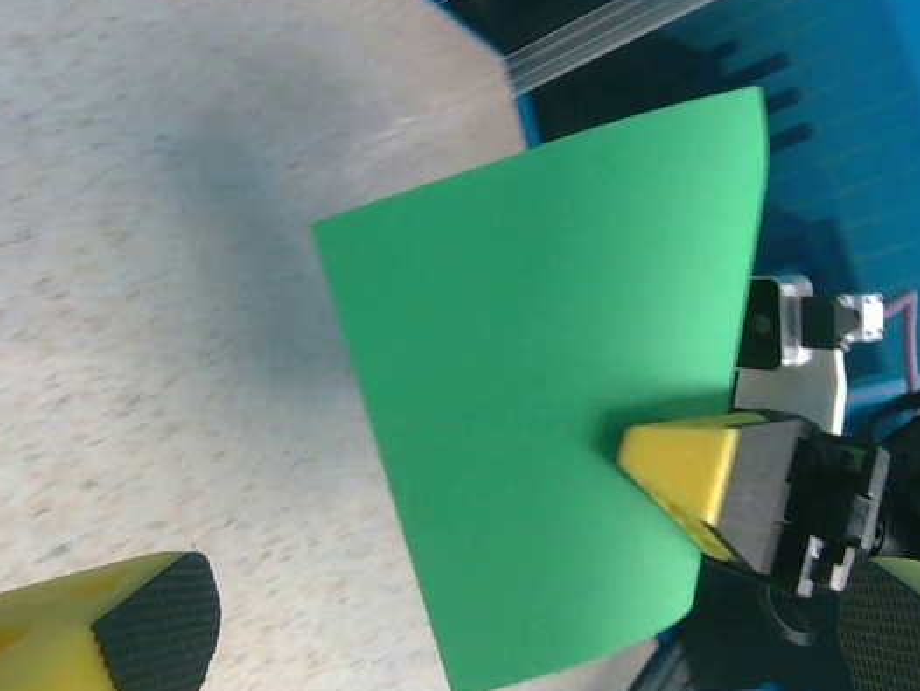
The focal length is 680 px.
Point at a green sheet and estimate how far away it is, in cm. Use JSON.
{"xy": [543, 300], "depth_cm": 24.0}
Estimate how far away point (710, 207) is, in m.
0.257
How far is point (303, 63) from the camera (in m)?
0.474
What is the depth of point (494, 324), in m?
0.239
